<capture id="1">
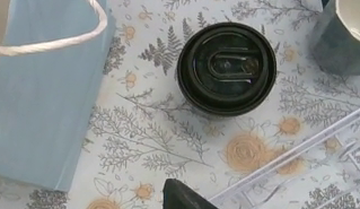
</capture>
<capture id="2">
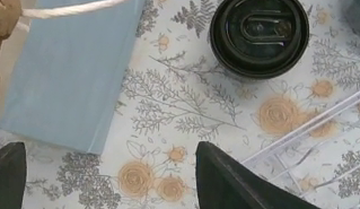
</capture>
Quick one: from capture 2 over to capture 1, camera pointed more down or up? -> up
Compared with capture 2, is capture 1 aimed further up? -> yes
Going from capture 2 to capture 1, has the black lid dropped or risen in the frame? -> dropped
